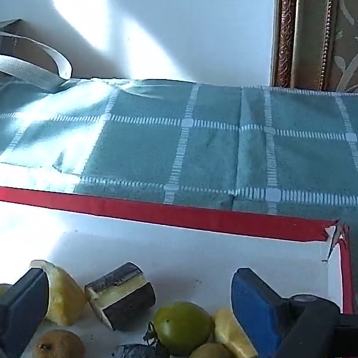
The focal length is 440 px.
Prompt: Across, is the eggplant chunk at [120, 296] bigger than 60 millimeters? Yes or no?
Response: No

